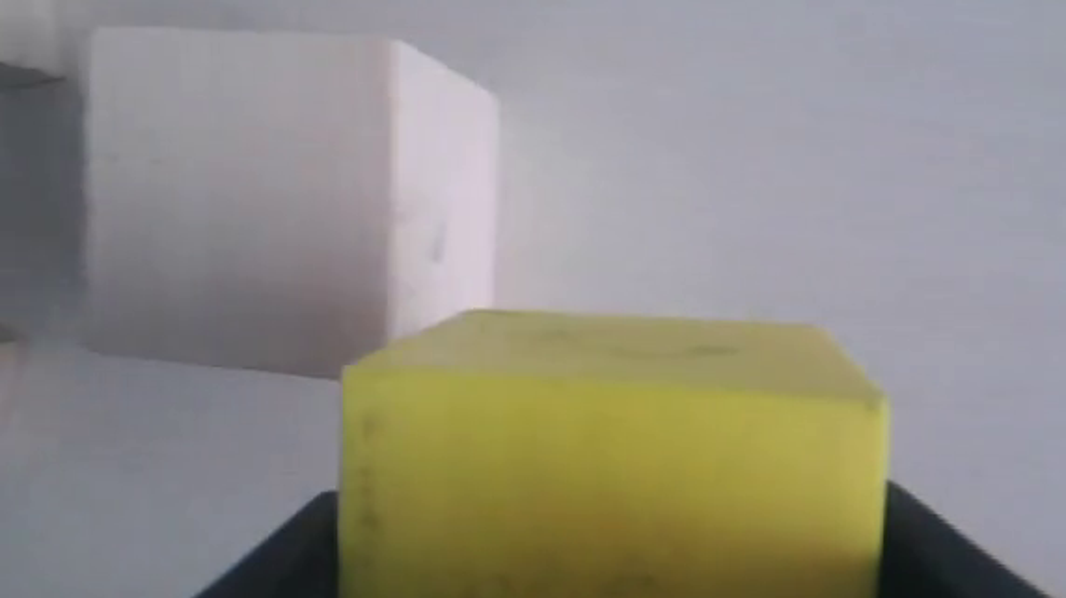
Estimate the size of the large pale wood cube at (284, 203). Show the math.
True size ≈ 10.8 cm
Edges: (89, 196), (497, 212)
Apparent size = √((497 - 89)² + (212 - 196)²) = 408 px
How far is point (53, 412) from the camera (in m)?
0.326
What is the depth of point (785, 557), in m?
0.091
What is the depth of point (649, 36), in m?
0.272
